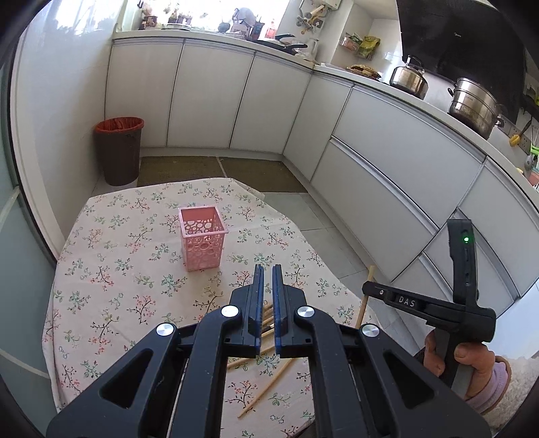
What's the span of the pink perforated plastic holder along its longest direction?

11.8 cm

From where this photo was taken, how far away is the pink perforated plastic holder?

35.1 cm

What's the depth of the wooden chopstick at pixel 287,364 in this frame?

28.5 cm

Can you measure the pink perforated plastic holder at pixel 197,256 to the wooden chopstick at pixel 287,364?

24.5 cm

